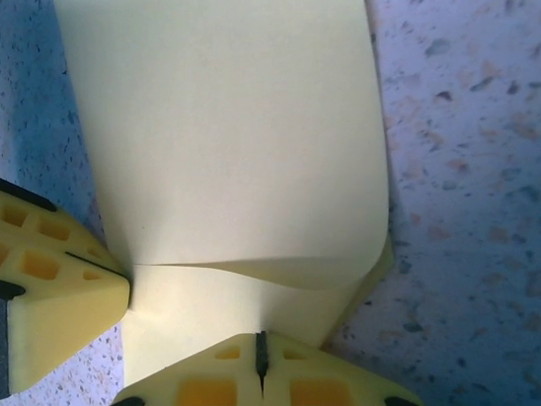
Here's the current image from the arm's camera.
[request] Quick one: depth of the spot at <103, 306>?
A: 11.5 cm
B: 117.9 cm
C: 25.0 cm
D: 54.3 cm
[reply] A
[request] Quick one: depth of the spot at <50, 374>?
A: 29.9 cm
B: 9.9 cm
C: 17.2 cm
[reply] C
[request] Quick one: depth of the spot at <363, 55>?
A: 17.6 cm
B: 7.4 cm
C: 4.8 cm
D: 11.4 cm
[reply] B
